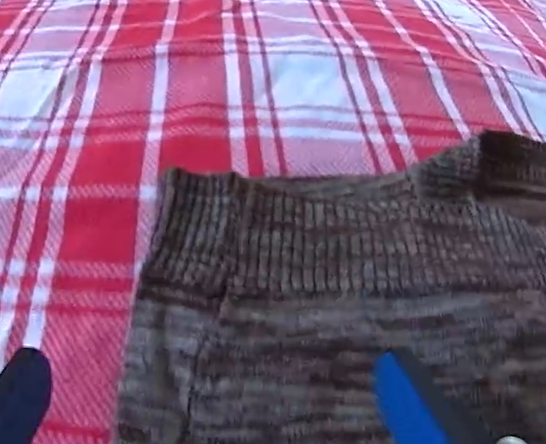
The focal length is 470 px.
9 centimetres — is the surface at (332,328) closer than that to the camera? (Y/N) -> N
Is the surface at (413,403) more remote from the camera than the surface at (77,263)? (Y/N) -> N
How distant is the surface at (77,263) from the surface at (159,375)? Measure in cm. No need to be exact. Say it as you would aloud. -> seven centimetres
